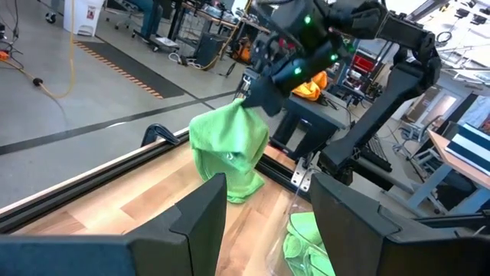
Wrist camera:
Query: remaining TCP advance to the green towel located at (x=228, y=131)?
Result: 35.3 centimetres.
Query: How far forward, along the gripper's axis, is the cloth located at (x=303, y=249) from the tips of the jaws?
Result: 20.7 centimetres.
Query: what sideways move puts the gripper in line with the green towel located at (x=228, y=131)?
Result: 4.7 centimetres to the left.
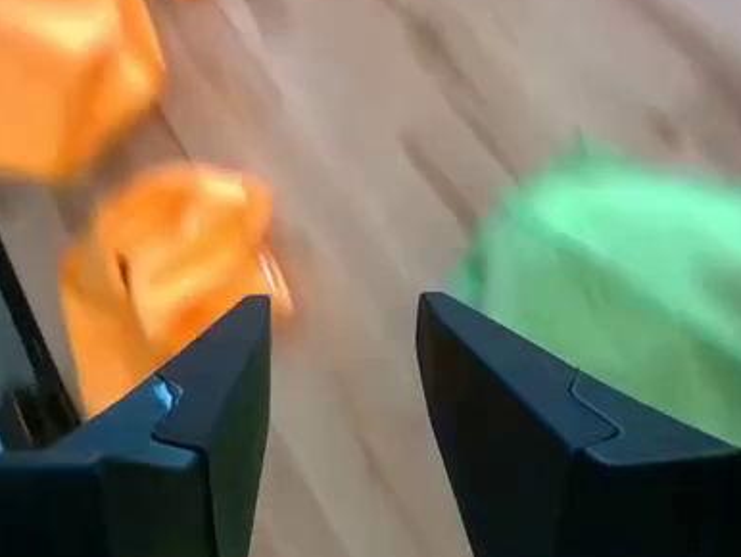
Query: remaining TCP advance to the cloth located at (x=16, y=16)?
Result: 33.2 centimetres.
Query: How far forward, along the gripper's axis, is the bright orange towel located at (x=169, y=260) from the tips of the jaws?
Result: 28.7 centimetres.
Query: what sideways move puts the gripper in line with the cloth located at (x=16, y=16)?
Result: 19.6 centimetres to the left.
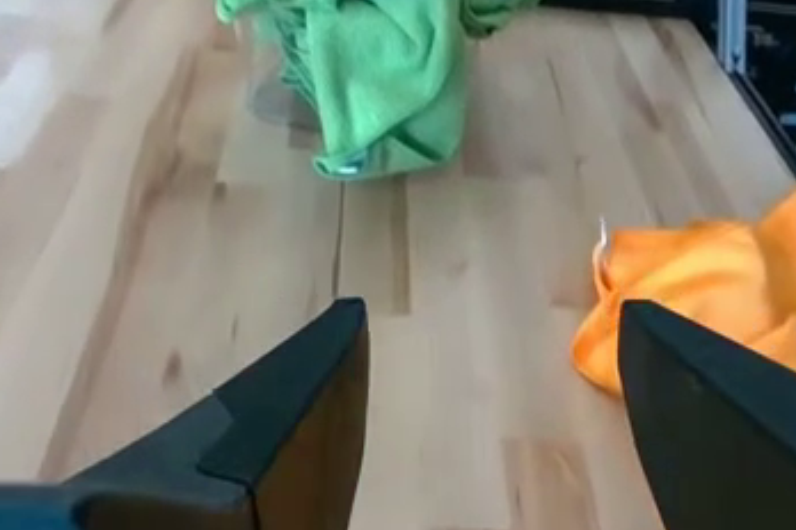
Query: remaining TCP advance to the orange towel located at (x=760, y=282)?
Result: 28.0 centimetres.
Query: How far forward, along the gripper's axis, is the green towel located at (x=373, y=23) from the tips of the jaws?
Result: 36.9 centimetres.
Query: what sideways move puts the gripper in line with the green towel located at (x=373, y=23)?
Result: 4.6 centimetres to the left.
